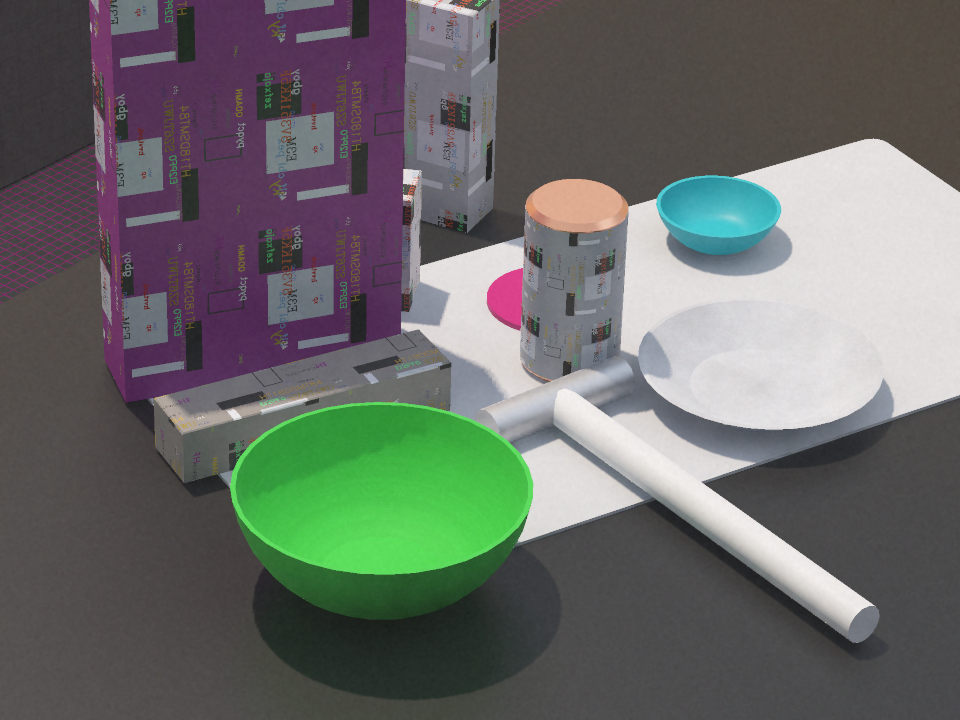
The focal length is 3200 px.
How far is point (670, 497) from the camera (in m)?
1.95
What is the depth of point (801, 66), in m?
2.49
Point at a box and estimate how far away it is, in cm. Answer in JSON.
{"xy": [290, 391], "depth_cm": 200.3}
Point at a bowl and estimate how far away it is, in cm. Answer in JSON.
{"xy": [381, 506], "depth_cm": 194.4}
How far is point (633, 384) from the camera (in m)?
2.06
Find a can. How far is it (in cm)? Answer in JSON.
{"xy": [572, 277], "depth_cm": 203.9}
